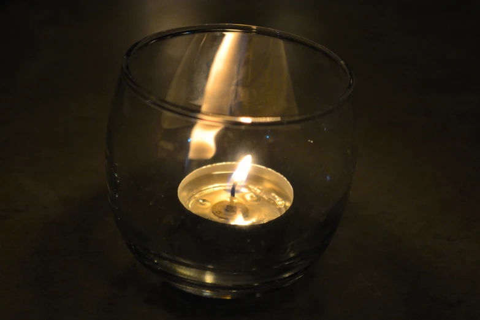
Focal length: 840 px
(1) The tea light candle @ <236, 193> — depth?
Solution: About 29.9 cm.
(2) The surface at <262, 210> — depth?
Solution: About 29.0 cm.
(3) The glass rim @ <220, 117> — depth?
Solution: About 22.8 cm.
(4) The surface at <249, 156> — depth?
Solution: About 29.6 cm.
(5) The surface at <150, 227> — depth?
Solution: About 26.1 cm.
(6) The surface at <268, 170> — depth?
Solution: About 29.9 cm.
